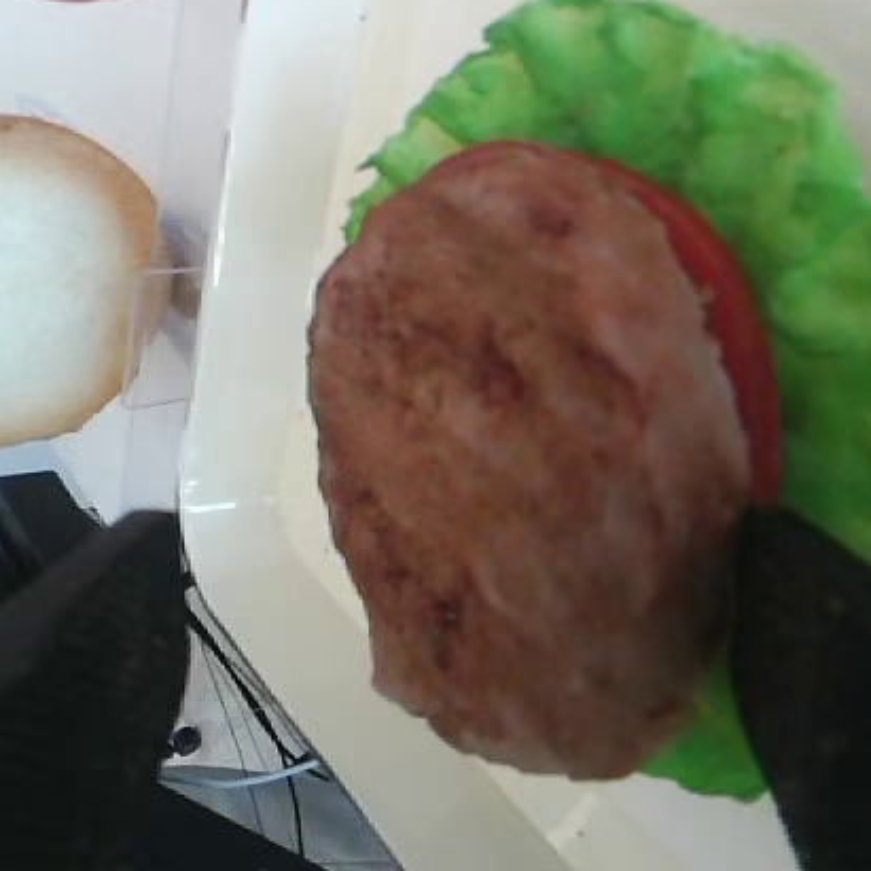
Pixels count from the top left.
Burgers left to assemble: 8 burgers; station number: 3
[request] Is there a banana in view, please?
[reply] No, there is no banana in view.
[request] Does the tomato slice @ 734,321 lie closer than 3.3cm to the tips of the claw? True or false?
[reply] False
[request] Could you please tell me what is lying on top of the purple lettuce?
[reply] The lettuce is actually green, and a red tomato slice and a brown patty are lying on top of it.
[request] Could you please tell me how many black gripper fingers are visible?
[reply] Two gripper fingers.
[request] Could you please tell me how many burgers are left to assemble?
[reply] There are 8 burgers left to assemble.
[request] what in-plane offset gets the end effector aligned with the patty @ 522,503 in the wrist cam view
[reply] 0.8cm right, then 0.7cm up
